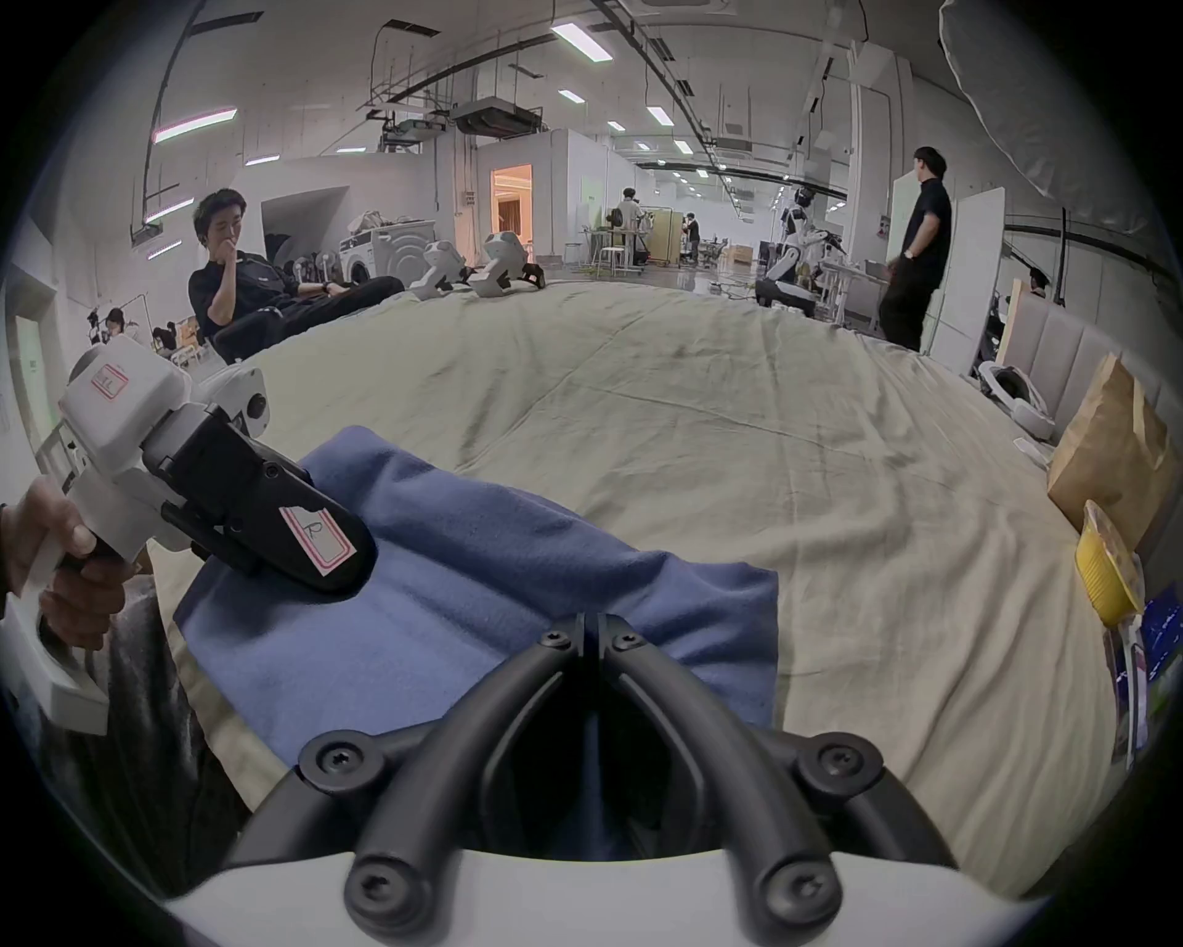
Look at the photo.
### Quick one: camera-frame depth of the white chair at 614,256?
481.1 cm.

